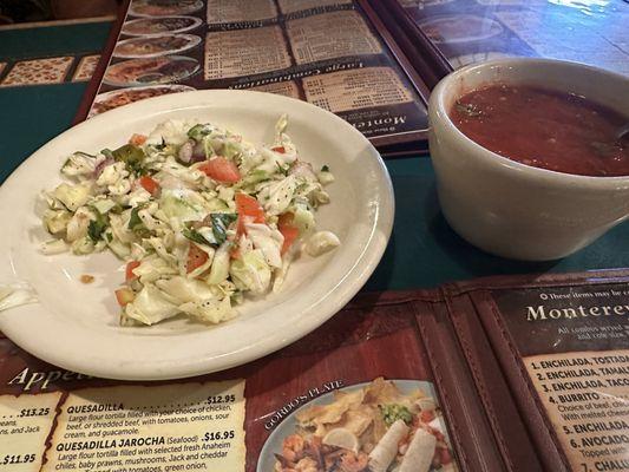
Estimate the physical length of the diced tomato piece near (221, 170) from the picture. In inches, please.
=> 0.8 inches
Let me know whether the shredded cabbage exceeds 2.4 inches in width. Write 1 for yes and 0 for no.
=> 1
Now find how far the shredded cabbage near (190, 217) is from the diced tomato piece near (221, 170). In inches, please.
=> 1.6 inches
